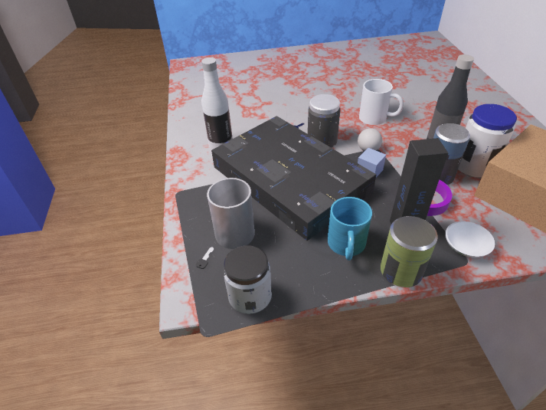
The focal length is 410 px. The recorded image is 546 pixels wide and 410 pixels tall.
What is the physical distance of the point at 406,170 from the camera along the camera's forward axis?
28.30 inches

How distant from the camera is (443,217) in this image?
0.835 m

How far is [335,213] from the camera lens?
30.63 inches

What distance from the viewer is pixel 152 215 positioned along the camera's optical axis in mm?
1977

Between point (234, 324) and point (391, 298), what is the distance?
0.276 metres

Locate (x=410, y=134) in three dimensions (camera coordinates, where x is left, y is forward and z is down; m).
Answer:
(-0.345, 1.037, -0.177)

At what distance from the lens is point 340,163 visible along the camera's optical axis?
88.2 cm

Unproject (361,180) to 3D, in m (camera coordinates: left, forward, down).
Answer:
(-0.180, 0.842, -0.050)

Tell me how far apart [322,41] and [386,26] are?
228 millimetres

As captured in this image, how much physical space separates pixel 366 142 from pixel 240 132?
1.072 feet

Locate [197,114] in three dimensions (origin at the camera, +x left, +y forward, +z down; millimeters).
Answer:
(209, 1135, -251)

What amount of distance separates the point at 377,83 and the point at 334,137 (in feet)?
0.688

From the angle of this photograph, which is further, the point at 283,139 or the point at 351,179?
the point at 283,139

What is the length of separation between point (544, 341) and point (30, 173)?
6.849 feet

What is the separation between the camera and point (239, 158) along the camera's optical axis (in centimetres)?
90.6

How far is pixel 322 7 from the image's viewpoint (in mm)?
1347

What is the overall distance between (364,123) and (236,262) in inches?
23.95

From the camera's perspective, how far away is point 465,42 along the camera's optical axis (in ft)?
4.338

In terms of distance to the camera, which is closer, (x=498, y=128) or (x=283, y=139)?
(x=498, y=128)

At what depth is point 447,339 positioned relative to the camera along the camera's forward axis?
149.3cm
